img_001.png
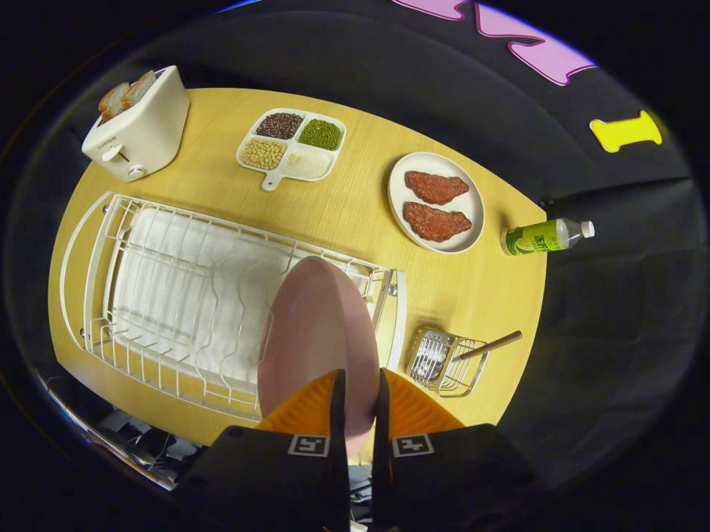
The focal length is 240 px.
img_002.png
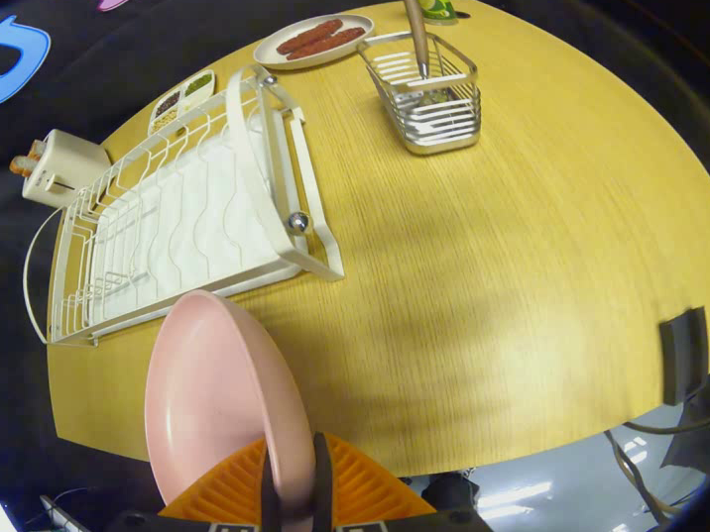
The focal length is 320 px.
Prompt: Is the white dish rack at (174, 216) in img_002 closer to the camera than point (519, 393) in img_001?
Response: Yep

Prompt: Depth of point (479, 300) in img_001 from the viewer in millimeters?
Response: 401 mm

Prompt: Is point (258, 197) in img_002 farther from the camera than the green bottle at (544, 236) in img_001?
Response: Nope

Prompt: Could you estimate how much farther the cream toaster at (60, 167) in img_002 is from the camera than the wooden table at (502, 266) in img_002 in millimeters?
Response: 123 mm

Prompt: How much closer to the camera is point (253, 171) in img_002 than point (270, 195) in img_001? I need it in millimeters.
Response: 149 mm

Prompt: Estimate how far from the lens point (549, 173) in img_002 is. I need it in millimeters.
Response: 233 mm

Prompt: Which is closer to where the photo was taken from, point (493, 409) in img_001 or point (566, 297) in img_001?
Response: Point (493, 409) in img_001

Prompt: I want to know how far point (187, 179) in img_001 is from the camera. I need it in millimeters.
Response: 287 mm

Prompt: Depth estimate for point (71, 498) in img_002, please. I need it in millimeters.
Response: 388 mm

